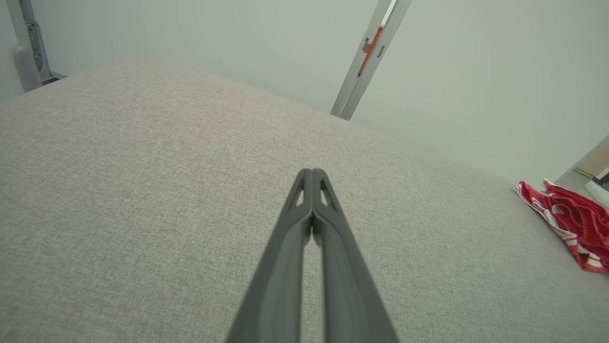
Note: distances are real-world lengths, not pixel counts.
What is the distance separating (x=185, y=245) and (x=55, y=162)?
0.484 ft

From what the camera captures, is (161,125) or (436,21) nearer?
(161,125)

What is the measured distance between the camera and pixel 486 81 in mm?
725

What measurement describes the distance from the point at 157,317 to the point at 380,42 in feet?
2.558

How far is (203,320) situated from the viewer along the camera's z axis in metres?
0.157

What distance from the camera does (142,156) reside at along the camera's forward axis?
23.6cm

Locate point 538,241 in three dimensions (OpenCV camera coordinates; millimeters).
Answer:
(388, 130, 364)

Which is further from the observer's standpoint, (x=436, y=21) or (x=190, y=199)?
(x=436, y=21)

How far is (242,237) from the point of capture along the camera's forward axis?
207mm

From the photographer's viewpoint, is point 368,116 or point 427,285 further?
point 368,116

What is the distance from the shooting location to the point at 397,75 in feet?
2.410

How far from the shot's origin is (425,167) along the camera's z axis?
426 mm

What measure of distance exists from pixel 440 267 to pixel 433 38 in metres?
0.674

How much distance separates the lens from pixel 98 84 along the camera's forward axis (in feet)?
1.053

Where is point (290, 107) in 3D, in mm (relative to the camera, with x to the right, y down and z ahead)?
(-25, -107, 447)

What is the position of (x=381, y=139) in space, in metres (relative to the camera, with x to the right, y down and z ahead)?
(0.157, -0.048, 0.467)

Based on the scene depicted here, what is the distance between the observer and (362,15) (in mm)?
644

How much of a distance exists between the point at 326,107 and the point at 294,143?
0.509m

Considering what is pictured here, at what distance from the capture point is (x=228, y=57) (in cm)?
73.3

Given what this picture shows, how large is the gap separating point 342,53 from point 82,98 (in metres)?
0.637

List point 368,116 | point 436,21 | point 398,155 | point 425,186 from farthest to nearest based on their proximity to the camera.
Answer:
point 368,116
point 436,21
point 398,155
point 425,186

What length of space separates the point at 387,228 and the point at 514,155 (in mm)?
950

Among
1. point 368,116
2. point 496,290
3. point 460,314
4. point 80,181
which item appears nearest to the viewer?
point 80,181
